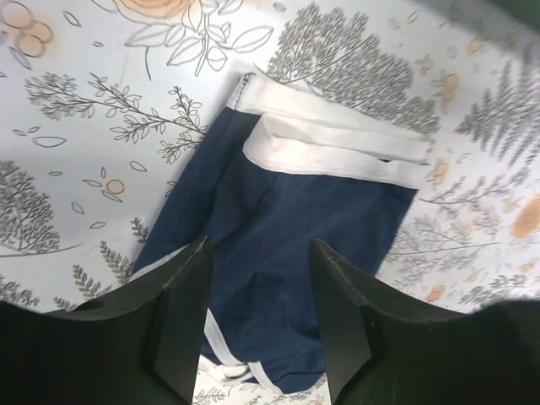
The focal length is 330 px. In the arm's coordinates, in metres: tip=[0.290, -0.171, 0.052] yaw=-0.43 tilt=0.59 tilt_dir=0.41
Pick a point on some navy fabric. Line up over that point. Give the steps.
Navy fabric: pixel (261, 215)
Going straight down, the gripper lands at: (239, 219)
Gap right in the image ≈ 0.012 m
Gap up in the image ≈ 0.001 m
Image right, in the arm's axes = (cos(yaw), sin(yaw)) = (cos(-0.43), sin(-0.43)) = (0.909, -0.417)
Image up, in the arm's axes = (-sin(yaw), cos(yaw)) = (0.417, 0.909)
Move = gap right × image right + gap up × image up = 0.012 × (0.909, -0.417) + 0.001 × (0.417, 0.909) = (0.011, -0.004) m
Goal = tip + move = (0.290, -0.171) + (0.011, -0.004) = (0.301, -0.175) m
Distance to move = √(0.011² + (-0.004)²) = 0.012 m
Lined up to begin with (within 0.02 m)? 0.012 < 0.02, so yes
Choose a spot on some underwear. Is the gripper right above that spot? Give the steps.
Underwear: pixel (291, 168)
Going straight down, the gripper lands at: (239, 219)
Gap right in the image ≈ 0.024 m
Gap up in the image ≈ 0.027 m
Image right, in the arm's axes = (cos(yaw), sin(yaw)) = (cos(-0.43), sin(-0.43)) = (0.909, -0.417)
Image up, in the arm's axes = (-sin(yaw), cos(yaw)) = (0.417, 0.909)
Move = gap right × image right + gap up × image up = 0.024 × (0.909, -0.417) + 0.027 × (0.417, 0.909) = (0.033, 0.015) m
Goal = tip + move = (0.290, -0.171) + (0.033, 0.015) = (0.323, -0.156) m
Distance to move = √(0.033² + 0.015²) = 0.036 m
Lined up (within 0.02 m)? 0.036 ≥ 0.02, so no
